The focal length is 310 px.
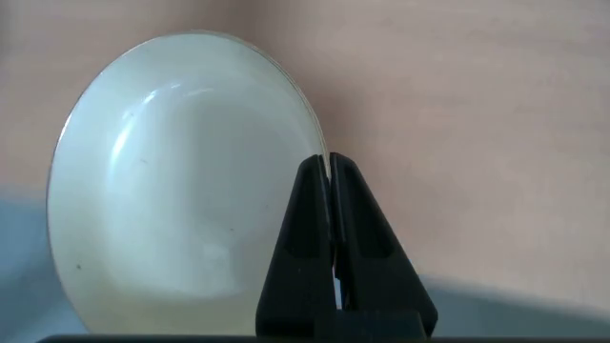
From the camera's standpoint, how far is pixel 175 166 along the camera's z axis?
0.171 meters

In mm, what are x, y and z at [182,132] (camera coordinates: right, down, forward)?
(-65, -21, 169)

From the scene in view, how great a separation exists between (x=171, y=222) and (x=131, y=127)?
5.8 cm

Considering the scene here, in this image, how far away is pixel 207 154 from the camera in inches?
6.55

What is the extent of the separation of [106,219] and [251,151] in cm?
9.2

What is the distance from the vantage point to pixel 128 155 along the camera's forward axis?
175 mm

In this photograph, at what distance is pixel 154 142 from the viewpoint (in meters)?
0.173

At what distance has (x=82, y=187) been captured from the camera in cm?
17.0

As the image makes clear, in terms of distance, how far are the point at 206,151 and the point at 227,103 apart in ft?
0.092

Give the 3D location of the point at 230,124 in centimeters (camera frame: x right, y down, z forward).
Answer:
(-3.8, -2.4, 16.2)

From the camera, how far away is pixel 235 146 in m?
0.162

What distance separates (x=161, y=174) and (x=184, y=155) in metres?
0.018

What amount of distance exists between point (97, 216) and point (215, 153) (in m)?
0.076

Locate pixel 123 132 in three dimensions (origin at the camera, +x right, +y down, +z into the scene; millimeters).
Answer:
(-100, -21, 174)

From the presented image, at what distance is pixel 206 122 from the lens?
0.165 m

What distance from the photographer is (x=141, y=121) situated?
17.2 centimetres

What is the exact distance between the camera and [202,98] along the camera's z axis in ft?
0.536
